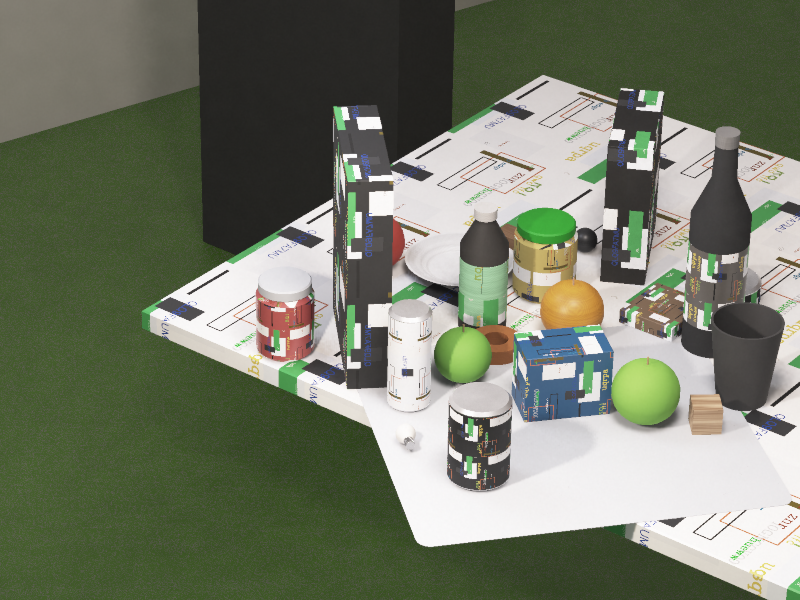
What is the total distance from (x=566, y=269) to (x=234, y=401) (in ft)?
4.93

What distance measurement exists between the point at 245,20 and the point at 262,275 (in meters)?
1.77

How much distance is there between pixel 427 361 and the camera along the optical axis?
3458 mm

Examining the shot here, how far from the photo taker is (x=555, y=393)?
345.8 cm

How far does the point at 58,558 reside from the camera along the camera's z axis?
4673 millimetres

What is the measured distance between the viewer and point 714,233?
351.7cm

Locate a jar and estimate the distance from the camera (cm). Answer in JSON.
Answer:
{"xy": [543, 252], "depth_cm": 367.3}

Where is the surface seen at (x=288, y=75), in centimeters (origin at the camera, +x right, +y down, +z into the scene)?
(-20.5, -41.3, 525.7)

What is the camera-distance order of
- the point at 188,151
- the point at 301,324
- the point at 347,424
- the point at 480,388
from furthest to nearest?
the point at 188,151
the point at 347,424
the point at 301,324
the point at 480,388

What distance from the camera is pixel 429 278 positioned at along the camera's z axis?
374.2 cm

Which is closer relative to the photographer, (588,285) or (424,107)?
(588,285)

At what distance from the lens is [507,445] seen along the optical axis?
10.913 feet

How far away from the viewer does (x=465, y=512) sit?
3304 millimetres

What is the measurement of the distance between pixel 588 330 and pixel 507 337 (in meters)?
0.16

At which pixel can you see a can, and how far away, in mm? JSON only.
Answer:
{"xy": [479, 436], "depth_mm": 3298}

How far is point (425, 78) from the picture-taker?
5160mm

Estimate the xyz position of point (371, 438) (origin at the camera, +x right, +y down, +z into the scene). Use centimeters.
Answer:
(-5.0, 24.2, 499.5)

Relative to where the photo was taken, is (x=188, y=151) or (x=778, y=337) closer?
(x=778, y=337)

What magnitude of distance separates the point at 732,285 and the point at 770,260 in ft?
0.93
